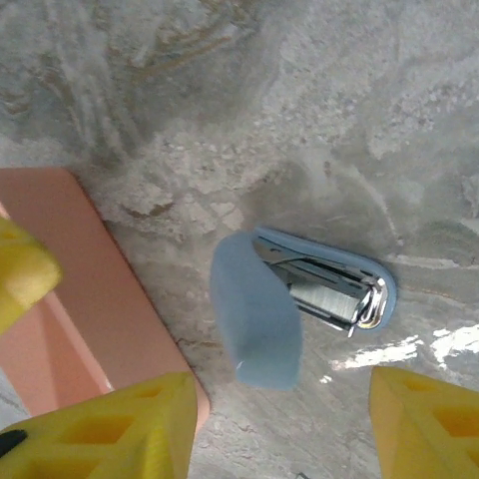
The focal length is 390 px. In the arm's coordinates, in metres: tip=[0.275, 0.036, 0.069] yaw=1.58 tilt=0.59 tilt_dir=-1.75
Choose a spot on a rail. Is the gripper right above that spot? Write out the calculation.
Rail: at (328, 299)
Where the gripper would land: (305, 363)
Error right in the picture ≈ -0.011 m (measured in the arm's xy plane; from this camera angle, the point appears right of the landing spot)
Error up in the picture ≈ -0.001 m
Picture right, in the arm's axes = (cos(yaw), sin(yaw)) = (cos(1.58), sin(1.58)) = (-0.009, 1.000)
Picture up, in the arm's axes = (-sin(yaw), cos(yaw)) = (-1.000, -0.009)
Move = error right * picture right + error up * picture up = -0.011 * (-0.009, 1.000) + (-0.001) * (-1.000, -0.009) = (0.001, -0.011) m
Goal = tip + move = (0.275, 0.036) + (0.001, -0.011) = (0.276, 0.025) m
Length of the move = sqrt(0.001^2 + (-0.011)^2) = 0.011 m
Lined up (within 0.02 m)? 0.011 < 0.02, so yes
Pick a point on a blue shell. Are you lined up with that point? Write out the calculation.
Blue shell: at (255, 318)
Where the gripper would land: (305, 363)
Error right in the picture ≈ -0.014 m
Error up in the picture ≈ 0.010 m
Picture right, in the arm's axes = (cos(yaw), sin(yaw)) = (cos(1.58), sin(1.58)) = (-0.009, 1.000)
Picture up, in the arm's axes = (-sin(yaw), cos(yaw)) = (-1.000, -0.009)
Move = error right * picture right + error up * picture up = -0.014 * (-0.009, 1.000) + 0.010 * (-1.000, -0.009) = (-0.010, -0.014) m
Goal = tip + move = (0.275, 0.036) + (-0.010, -0.014) = (0.265, 0.022) m
Length of the move = sqrt((-0.010)^2 + (-0.014)^2) = 0.017 m
Lined up (within 0.02 m)? 0.017 < 0.02, so yes
